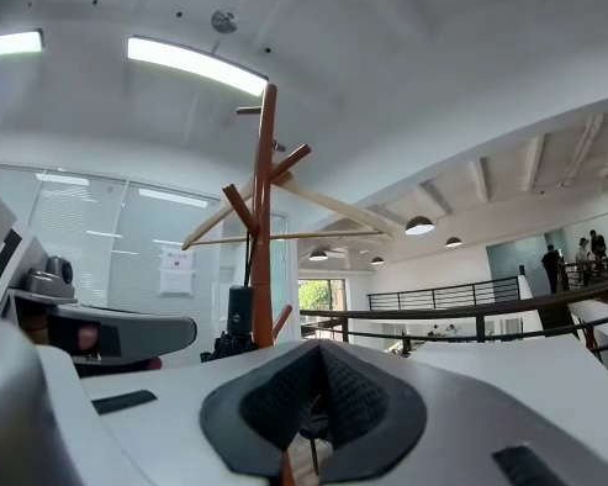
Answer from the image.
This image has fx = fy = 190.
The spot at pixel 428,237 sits 509 cm from the camera.
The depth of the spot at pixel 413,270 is 568 cm.
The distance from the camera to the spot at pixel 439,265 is 501 cm.
